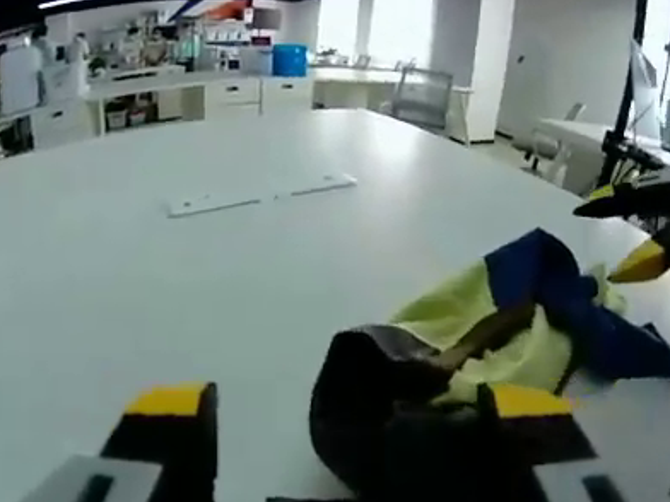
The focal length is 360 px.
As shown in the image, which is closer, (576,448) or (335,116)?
(576,448)

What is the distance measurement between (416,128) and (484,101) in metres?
3.77

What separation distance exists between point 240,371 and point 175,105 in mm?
4587

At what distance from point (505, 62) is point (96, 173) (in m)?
4.86

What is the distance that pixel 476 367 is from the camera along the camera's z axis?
222 millimetres

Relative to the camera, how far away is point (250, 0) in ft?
18.25

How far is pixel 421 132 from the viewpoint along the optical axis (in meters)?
0.99

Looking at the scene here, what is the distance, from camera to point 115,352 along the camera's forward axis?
247 millimetres

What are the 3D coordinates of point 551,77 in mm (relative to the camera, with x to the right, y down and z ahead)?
(2899, -2316, 3842)

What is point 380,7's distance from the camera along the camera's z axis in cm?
521.1

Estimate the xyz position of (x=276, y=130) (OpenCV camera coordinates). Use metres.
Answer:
(-0.150, -0.303, 0.873)

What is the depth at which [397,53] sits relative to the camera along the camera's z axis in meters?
5.18

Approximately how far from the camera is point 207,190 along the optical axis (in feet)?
1.73

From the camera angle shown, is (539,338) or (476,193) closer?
(539,338)

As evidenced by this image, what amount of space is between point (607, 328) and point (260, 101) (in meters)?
2.38

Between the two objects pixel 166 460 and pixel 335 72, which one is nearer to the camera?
pixel 166 460

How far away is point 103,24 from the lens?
14.498 feet

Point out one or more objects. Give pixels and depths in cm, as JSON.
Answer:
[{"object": "white table", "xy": [40, 279], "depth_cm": 30.6}]
